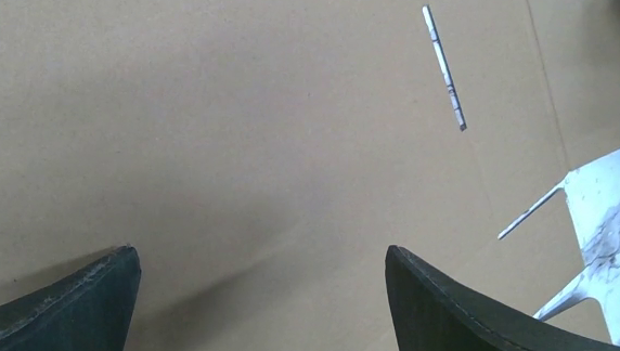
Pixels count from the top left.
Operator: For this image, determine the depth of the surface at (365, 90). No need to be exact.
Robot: Around 8 in.
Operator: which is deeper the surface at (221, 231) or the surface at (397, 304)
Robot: It's the surface at (221, 231).
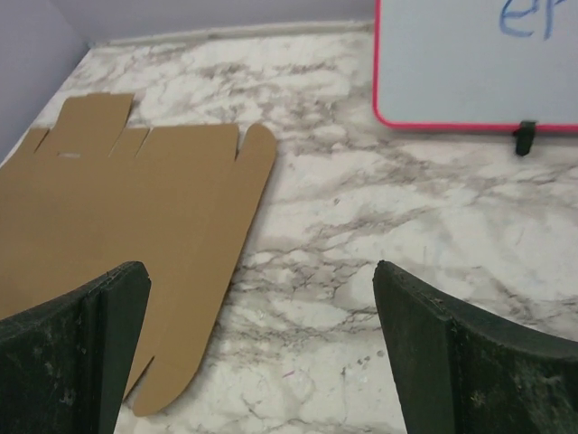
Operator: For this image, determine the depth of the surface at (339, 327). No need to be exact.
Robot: Around 14 in.
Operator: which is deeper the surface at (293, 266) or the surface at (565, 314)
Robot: It's the surface at (293, 266).
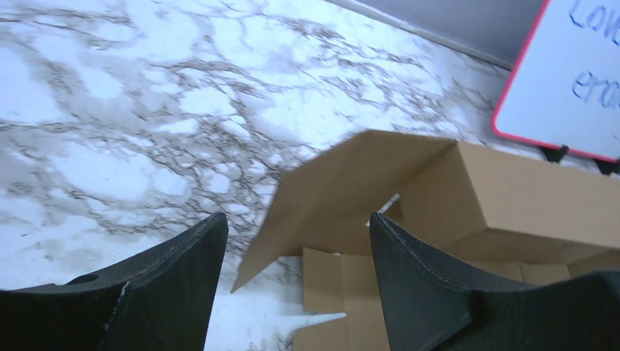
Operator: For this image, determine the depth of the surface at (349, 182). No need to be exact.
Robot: Around 8 in.
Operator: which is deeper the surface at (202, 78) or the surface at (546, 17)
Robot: It's the surface at (546, 17).
